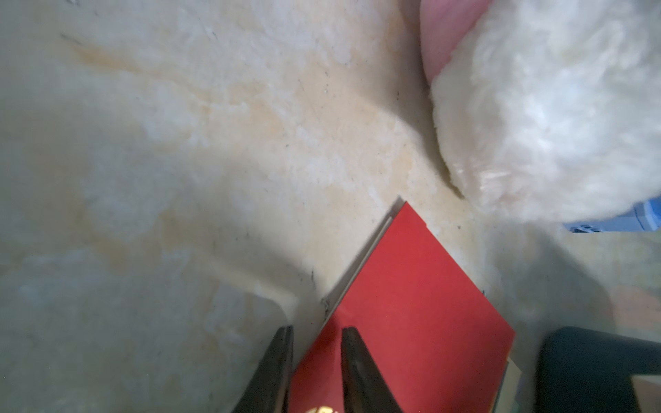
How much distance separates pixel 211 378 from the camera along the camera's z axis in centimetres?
8.4

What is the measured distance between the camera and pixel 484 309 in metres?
0.146

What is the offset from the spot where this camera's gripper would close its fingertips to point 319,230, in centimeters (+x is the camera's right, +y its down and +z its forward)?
(0.0, -4.0, 1.3)

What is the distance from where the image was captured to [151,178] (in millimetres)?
81

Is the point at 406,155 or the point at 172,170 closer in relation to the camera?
the point at 172,170

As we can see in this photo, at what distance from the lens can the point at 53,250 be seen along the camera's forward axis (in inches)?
2.70

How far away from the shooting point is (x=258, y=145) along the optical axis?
9.9 cm

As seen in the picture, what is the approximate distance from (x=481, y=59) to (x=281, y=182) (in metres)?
0.087

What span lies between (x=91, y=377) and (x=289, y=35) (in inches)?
5.64

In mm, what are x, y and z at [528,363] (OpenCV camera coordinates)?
(168, 117, 185)

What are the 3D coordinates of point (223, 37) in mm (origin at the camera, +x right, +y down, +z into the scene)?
(-40, -67, 96)

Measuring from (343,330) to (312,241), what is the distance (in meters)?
0.037

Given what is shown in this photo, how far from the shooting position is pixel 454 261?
141mm

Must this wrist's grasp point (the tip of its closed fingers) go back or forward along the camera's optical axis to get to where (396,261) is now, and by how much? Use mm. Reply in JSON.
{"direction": "forward", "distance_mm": 27}

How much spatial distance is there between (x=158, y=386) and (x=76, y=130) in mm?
83

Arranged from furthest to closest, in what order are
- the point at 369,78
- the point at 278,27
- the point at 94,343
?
1. the point at 369,78
2. the point at 278,27
3. the point at 94,343

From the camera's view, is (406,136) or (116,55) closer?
(116,55)

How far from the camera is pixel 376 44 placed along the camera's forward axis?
0.136 m

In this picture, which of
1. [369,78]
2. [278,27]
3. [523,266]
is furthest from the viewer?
[523,266]

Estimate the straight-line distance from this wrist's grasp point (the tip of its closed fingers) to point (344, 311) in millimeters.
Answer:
16

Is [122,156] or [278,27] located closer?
[122,156]

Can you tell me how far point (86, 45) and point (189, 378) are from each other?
0.111m

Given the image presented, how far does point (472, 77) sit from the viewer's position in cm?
9.0

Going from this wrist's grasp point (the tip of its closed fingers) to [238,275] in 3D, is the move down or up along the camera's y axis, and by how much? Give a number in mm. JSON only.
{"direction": "up", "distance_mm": 25}

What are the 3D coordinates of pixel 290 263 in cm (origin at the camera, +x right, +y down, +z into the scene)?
(-1.3, 2.3, 10.1)

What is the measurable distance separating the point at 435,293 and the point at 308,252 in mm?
81

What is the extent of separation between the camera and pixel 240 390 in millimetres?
88
